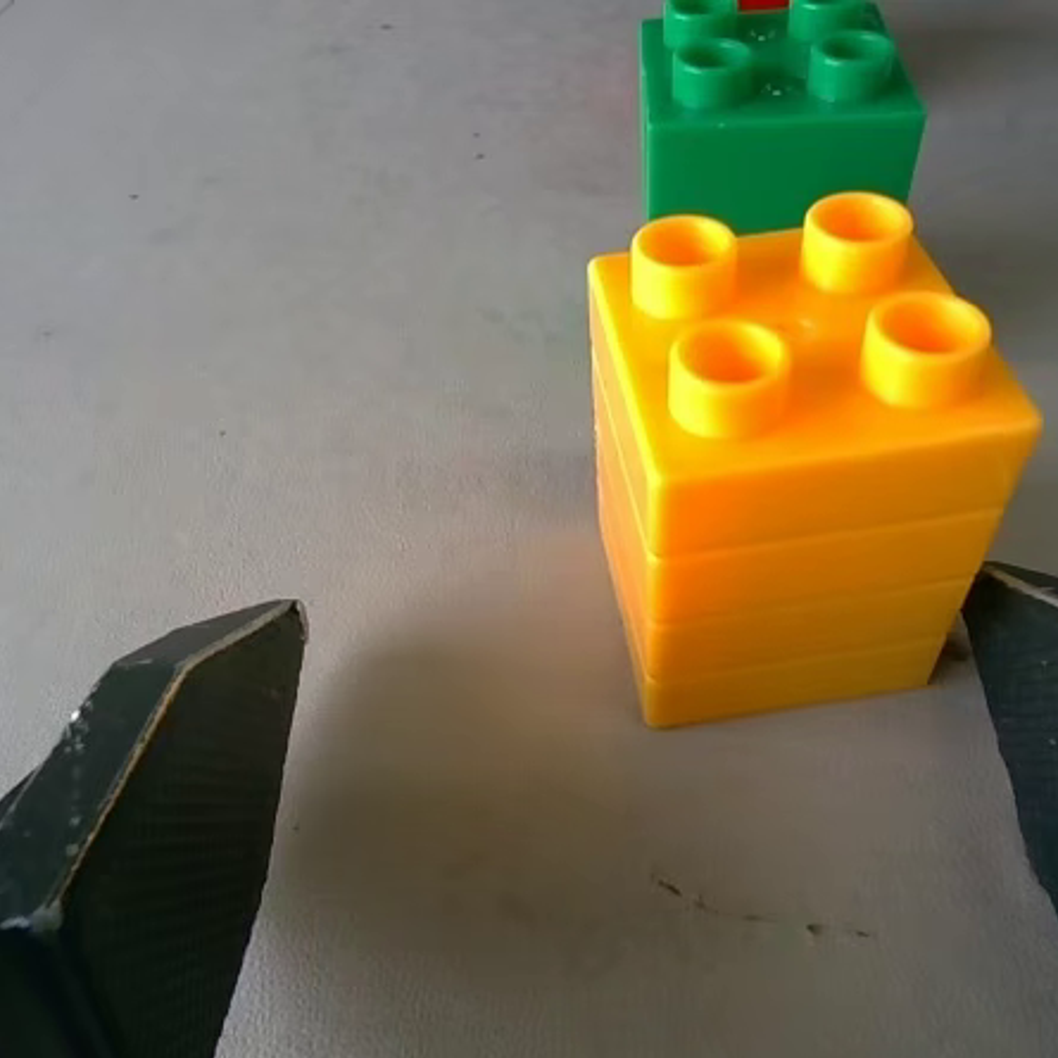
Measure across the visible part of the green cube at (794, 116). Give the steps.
Real span ≈ 3.3 cm
Edges: (640, 116), (923, 116)
Apparent span = 923 - 640 = 283 px
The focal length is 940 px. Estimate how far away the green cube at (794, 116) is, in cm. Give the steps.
Depth = focal length · real span / apparent span = 940 · 3.3 / 283 = 11.0 cm
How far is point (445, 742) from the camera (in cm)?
10.1
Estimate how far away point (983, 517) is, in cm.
8.1
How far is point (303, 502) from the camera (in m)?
0.12
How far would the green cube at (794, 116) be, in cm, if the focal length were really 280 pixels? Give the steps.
Depth = focal length · real span / apparent span = 280 · 3.3 / 283 = 3.3 cm
